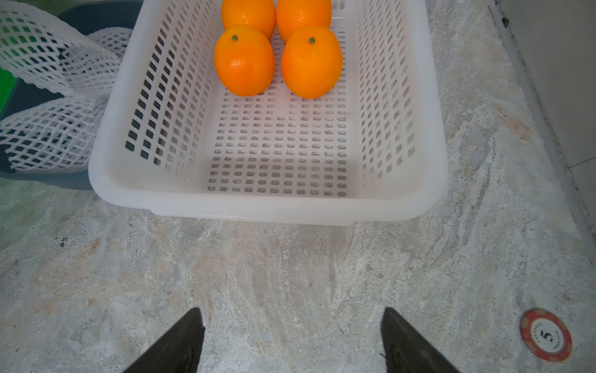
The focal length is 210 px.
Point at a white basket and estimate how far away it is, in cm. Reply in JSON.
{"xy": [267, 206], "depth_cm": 14.8}
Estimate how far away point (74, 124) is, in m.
0.25
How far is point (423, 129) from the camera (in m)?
0.15
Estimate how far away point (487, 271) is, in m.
0.22
